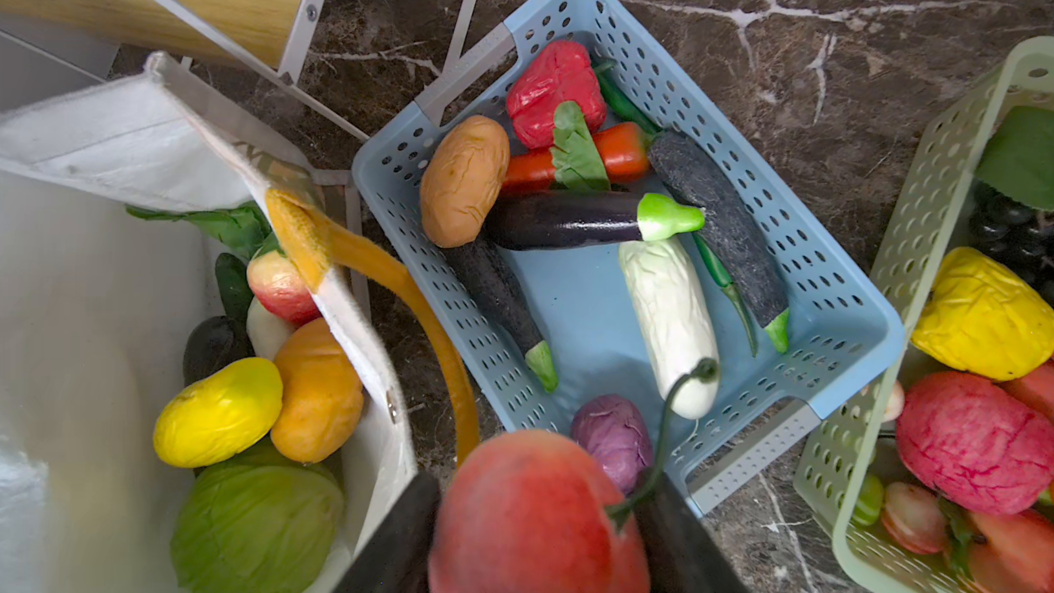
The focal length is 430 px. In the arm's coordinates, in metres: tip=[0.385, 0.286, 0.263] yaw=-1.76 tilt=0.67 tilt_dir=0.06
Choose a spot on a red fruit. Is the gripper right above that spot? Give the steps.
Red fruit: pixel (534, 566)
Spot straight below the gripper: (535, 494)
Offset right in the picture ≈ 0.005 m
Offset up in the picture ≈ -0.001 m
Picture right, in the arm's axes = (cos(yaw), sin(yaw)) = (cos(-1.76), sin(-1.76)) = (-0.188, -0.982)
Picture up, in the arm's axes = (-sin(yaw), cos(yaw)) = (0.982, -0.188)
Move = offset right × picture right + offset up × picture up = 0.005 × (-0.188, -0.982) + (-0.001) × (0.982, -0.188) = (-0.002, -0.005) m
New position = tip + move = (0.385, 0.286) + (-0.002, -0.005) = (0.383, 0.281) m
Length of the move = √((-0.002)² + (-0.005)²) = 0.005 m
Lined up (within 0.02 m)? 0.005 < 0.02, so yes
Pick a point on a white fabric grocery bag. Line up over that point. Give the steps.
White fabric grocery bag: pixel (68, 293)
Spot straight below the gripper: (535, 494)
Offset right in the picture ≈ -0.288 m
Offset up in the picture ≈ 0.053 m
Picture right, in the arm's axes = (cos(yaw), sin(yaw)) = (cos(-1.76), sin(-1.76)) = (-0.188, -0.982)
Picture up, in the arm's axes = (-sin(yaw), cos(yaw)) = (0.982, -0.188)
Move = offset right × picture right + offset up × picture up = -0.288 × (-0.188, -0.982) + 0.053 × (0.982, -0.188) = (0.106, 0.273) m
New position = tip + move = (0.385, 0.286) + (0.106, 0.273) = (0.491, 0.559) m
Length of the move = √(0.106² + 0.273²) = 0.293 m
Already lined up (within 0.02 m)? 0.293 ≥ 0.02, so no
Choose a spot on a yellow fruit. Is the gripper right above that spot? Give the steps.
Yellow fruit: pixel (224, 412)
Spot straight below the gripper: (535, 494)
Offset right in the picture ≈ -0.200 m
Offset up in the picture ≈ -0.009 m, after correcting for the viewing angle (in raw pixels, the point is above the landing spot)
Picture right, in the arm's axes = (cos(yaw), sin(yaw)) = (cos(-1.76), sin(-1.76)) = (-0.188, -0.982)
Picture up, in the arm's axes = (-sin(yaw), cos(yaw)) = (0.982, -0.188)
Move = offset right × picture right + offset up × picture up = -0.200 × (-0.188, -0.982) + (-0.009) × (0.982, -0.188) = (0.029, 0.198) m
New position = tip + move = (0.385, 0.286) + (0.029, 0.198) = (0.414, 0.484) m
Length of the move = √(0.029² + 0.198²) = 0.200 m
Lined up (within 0.02 m)? 0.200 ≥ 0.02, so no
